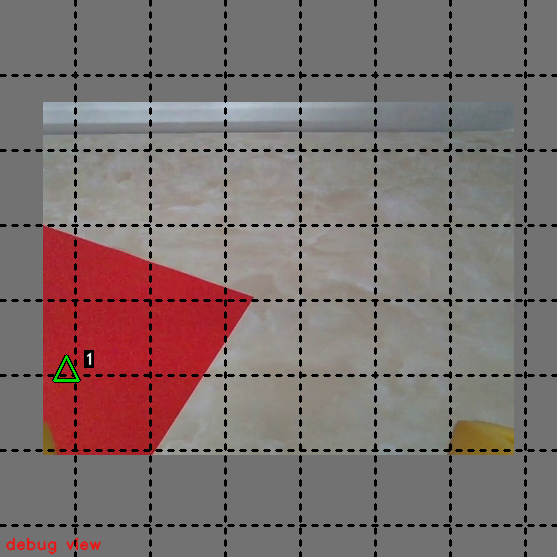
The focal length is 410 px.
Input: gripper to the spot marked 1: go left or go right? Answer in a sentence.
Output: In this image, the spot marked 1 sits on the gripper's left.
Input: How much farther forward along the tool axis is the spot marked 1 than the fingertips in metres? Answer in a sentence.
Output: The axial distance from the jaws to the spot marked 1 is 0.107 m.
